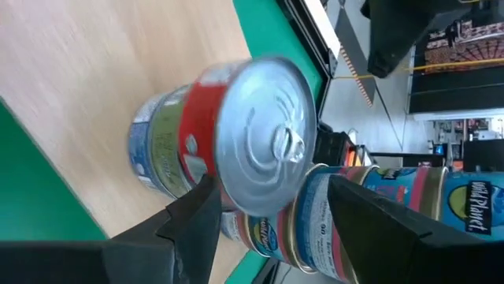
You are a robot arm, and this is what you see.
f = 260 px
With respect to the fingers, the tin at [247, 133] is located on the left.
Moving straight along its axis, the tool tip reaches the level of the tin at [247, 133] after 23 millimetres.
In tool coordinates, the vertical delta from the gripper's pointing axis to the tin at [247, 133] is 16 millimetres up.
